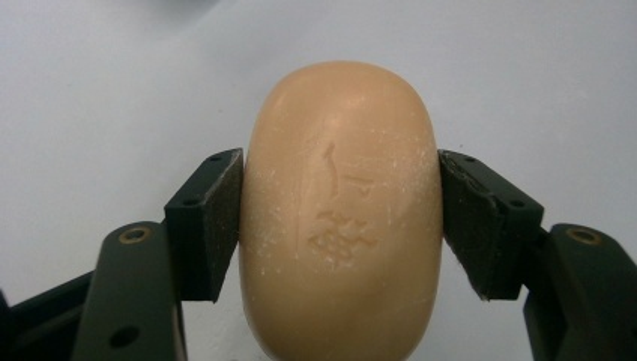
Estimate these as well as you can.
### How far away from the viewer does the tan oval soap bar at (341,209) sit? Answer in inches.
3.3

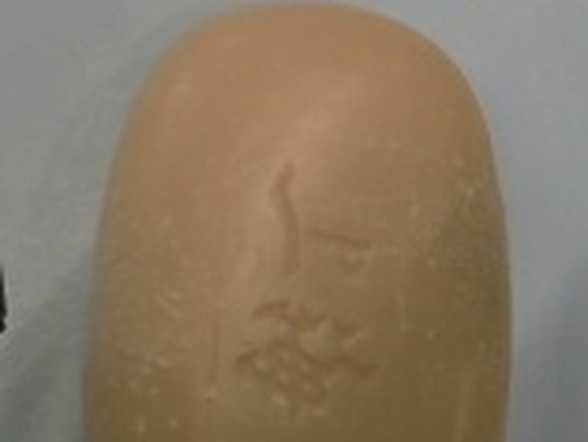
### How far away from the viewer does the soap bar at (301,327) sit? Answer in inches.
4.1

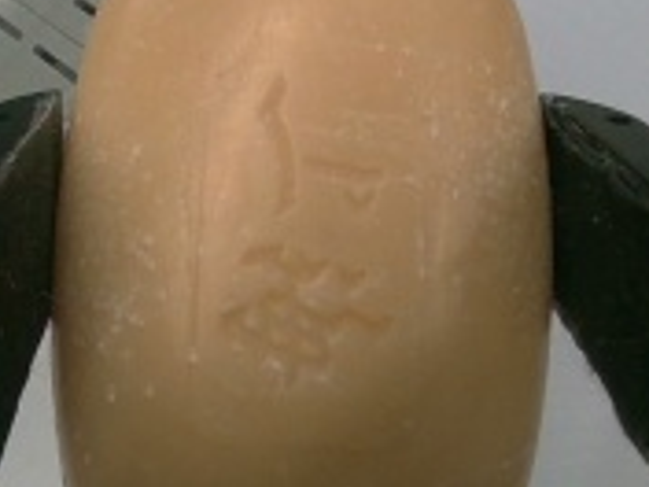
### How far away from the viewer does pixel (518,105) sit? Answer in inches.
3.8

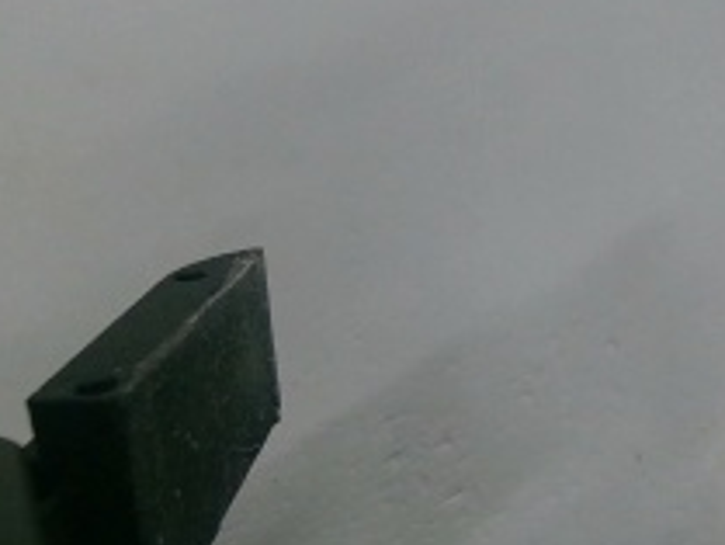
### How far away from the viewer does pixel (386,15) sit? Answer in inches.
6.9

